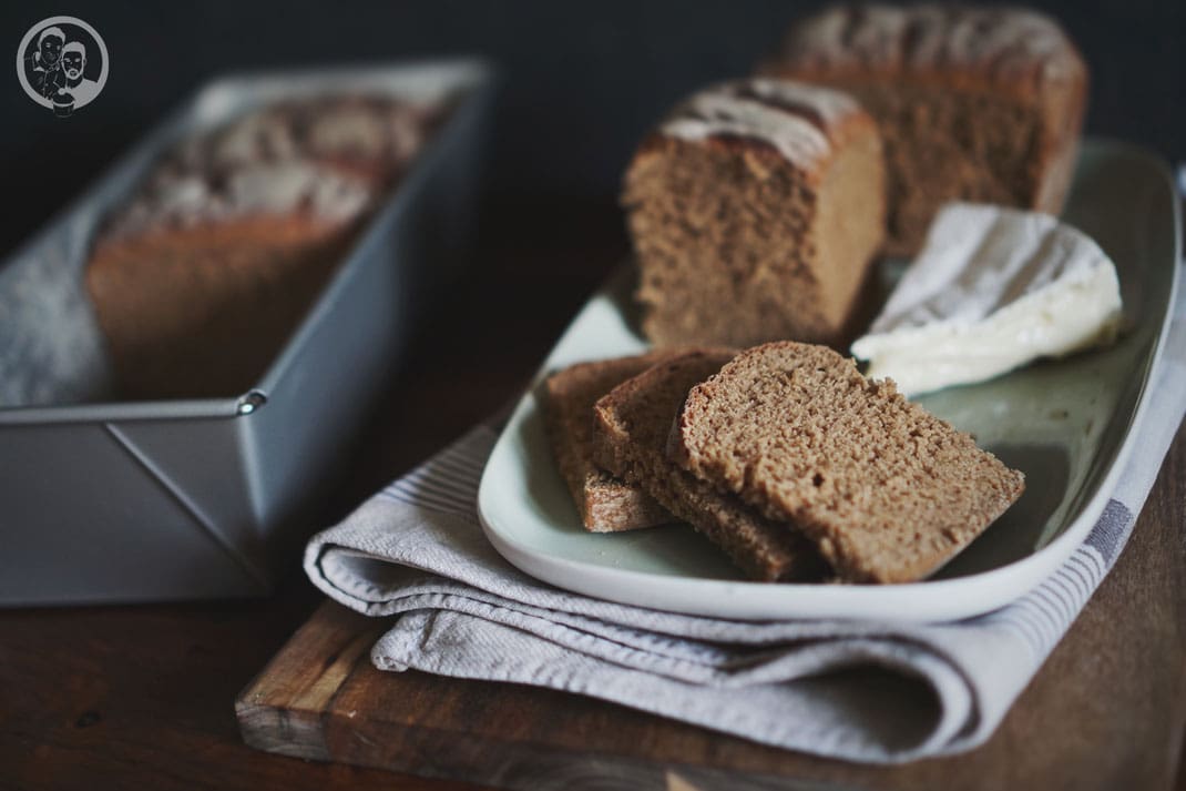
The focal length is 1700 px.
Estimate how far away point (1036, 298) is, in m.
0.565
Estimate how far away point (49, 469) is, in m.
0.517
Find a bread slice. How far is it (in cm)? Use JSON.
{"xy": [842, 462], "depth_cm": 48.5}
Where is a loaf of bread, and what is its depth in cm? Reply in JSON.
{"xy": [242, 240], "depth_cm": 67.4}
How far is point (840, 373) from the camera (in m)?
0.523
